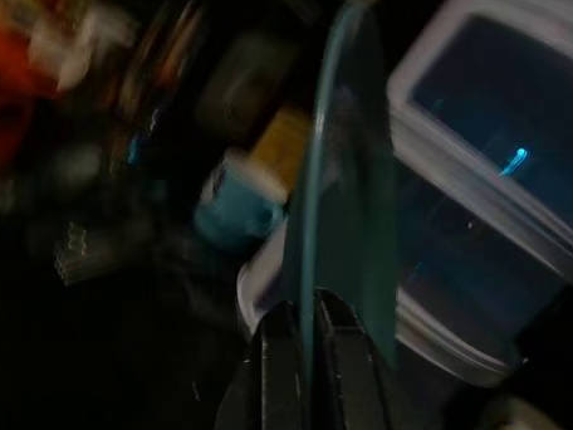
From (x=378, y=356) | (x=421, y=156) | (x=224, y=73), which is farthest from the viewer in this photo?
(x=224, y=73)

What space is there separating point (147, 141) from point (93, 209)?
0.162 metres

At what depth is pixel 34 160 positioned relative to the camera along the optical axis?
0.425 m

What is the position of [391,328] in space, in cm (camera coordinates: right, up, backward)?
(4.6, -5.0, -22.5)

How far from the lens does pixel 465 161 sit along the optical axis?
0.351 m

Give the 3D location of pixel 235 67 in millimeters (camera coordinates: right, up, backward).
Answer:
(-57, 162, -565)

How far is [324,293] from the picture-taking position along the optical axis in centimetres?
9.9

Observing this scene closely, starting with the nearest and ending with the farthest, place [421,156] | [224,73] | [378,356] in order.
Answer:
1. [378,356]
2. [421,156]
3. [224,73]

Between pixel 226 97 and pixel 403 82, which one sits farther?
pixel 226 97

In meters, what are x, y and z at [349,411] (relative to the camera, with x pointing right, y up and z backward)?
(0.009, -0.028, -0.071)

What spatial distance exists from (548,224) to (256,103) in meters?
0.365

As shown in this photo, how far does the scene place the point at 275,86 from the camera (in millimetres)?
615

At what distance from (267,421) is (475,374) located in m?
0.343

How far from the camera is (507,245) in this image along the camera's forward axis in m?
0.358

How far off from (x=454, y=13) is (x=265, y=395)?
1.242 feet

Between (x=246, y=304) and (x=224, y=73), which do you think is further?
(x=224, y=73)

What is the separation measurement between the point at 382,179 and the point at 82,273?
9.20 inches

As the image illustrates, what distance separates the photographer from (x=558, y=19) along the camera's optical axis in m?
0.342

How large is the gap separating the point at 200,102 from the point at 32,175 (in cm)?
21.9

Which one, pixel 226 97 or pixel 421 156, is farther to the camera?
pixel 226 97

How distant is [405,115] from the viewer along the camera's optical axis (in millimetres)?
380

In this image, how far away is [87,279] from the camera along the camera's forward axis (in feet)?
1.148

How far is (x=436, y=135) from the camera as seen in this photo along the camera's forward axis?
0.364m
